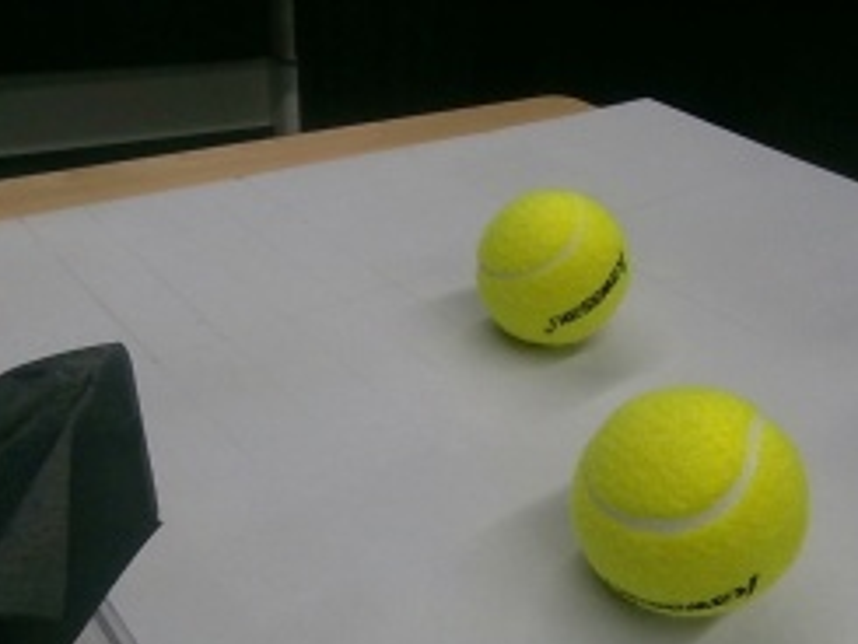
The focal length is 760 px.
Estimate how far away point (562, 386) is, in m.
0.321
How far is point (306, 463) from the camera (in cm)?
26.5
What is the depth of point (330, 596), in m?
0.222
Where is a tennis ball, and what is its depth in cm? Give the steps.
Pixel: (688, 505)
Opposite edges: (572, 500), (807, 500)
Apparent span = 807 − 572 = 235 px
Real span ≈ 6.3 cm
Depth = focal length × real span ÷ apparent span = 760 × 6.3 ÷ 235 = 20.4 cm
